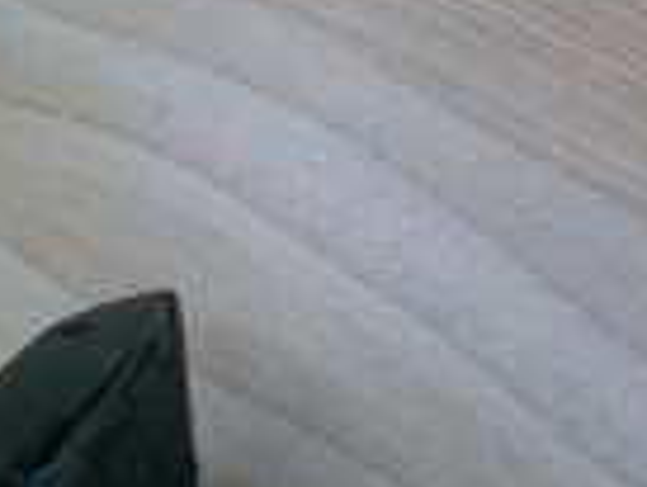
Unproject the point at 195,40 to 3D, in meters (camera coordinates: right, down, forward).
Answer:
(-0.015, -0.026, 0.136)

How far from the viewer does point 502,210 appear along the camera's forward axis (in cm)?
11.7

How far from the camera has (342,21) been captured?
135mm

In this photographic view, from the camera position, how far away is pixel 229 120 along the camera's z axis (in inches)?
5.05

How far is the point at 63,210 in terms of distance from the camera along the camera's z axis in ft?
0.409

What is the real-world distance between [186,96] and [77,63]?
0.015 metres

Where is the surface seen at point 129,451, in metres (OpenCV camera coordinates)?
(-0.014, 0.015, 0.078)

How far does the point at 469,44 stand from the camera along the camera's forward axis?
0.426 ft

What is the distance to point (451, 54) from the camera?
0.425ft

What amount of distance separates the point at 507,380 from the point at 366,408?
0.050 feet

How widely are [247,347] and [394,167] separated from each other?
0.090 feet

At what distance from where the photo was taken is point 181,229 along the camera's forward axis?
0.121 meters

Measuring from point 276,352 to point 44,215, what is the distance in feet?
0.108

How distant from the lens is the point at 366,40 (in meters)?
0.132

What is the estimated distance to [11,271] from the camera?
12.1cm

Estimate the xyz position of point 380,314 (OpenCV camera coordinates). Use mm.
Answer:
(7, 8, 112)
